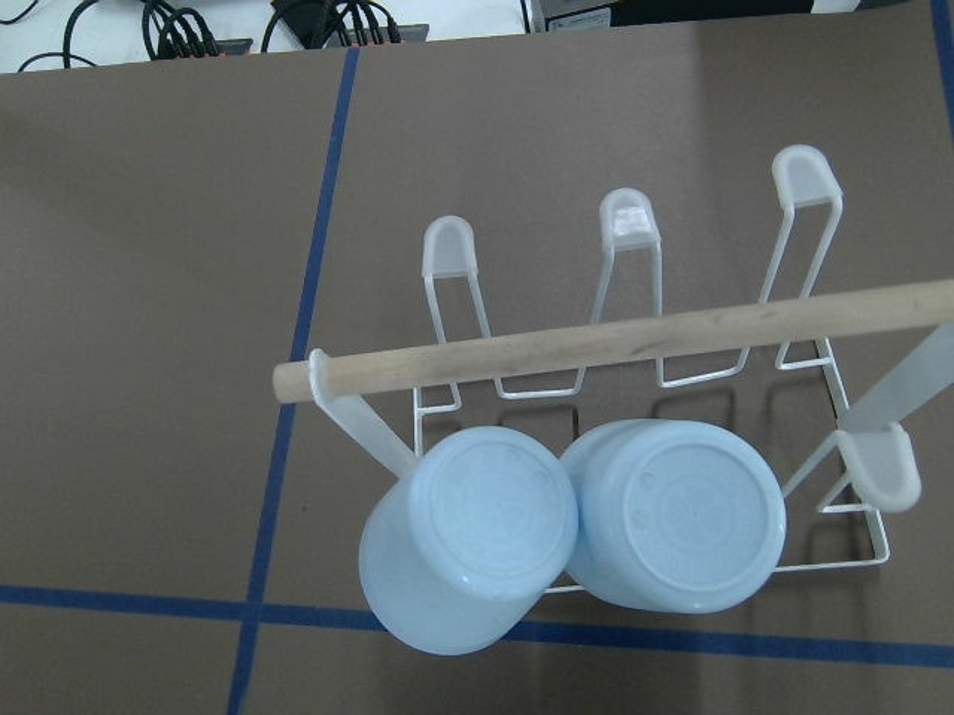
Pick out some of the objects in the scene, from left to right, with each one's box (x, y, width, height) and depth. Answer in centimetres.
wooden dowel rod: [274, 279, 680, 123]; 20.5 cm
light blue cup: [359, 428, 218, 227]; 21.1 cm
white wire dish rack: [413, 144, 541, 428]; 20.3 cm
light blue cup: [562, 420, 224, 194]; 20.4 cm

